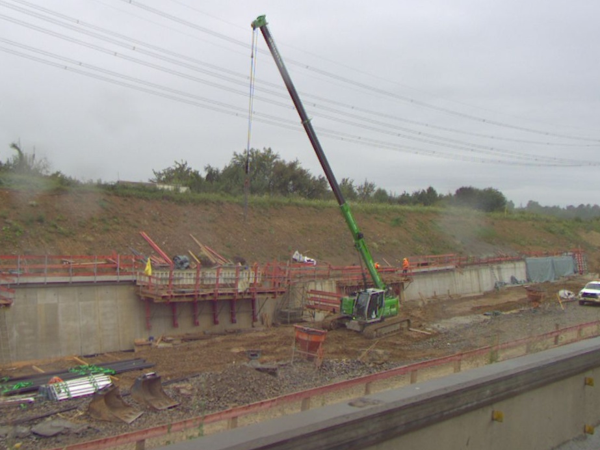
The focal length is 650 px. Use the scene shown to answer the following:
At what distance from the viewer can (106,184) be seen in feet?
165

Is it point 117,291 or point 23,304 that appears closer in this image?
point 23,304

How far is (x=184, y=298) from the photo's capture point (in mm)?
37856

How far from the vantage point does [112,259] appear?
40.1 m

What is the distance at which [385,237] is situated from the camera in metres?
69.1

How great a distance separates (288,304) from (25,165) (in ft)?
82.4

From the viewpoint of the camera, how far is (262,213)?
59.4 metres

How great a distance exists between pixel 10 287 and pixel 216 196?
2793 centimetres

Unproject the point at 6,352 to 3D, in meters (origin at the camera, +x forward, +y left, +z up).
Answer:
(31.11, 15.06, -6.34)

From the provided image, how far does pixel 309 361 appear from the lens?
99.0 feet

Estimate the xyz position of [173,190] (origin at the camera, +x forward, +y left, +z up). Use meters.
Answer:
(55.81, 11.04, 2.96)

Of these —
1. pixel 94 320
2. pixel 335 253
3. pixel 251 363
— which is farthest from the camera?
pixel 335 253

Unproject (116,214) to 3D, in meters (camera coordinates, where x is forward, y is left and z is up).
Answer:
(46.18, 13.48, 0.73)

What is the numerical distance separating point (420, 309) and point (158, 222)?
2092cm

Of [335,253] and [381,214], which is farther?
[381,214]

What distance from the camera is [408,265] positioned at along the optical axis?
6048 cm

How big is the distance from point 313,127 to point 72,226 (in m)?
17.5

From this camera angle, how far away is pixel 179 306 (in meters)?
40.3

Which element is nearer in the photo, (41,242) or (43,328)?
(43,328)

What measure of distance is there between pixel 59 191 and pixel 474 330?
29.6 metres

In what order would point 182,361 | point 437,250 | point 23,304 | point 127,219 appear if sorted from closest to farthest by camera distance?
point 182,361 < point 23,304 < point 127,219 < point 437,250

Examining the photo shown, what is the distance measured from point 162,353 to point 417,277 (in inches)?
1426

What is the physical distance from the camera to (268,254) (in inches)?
2068
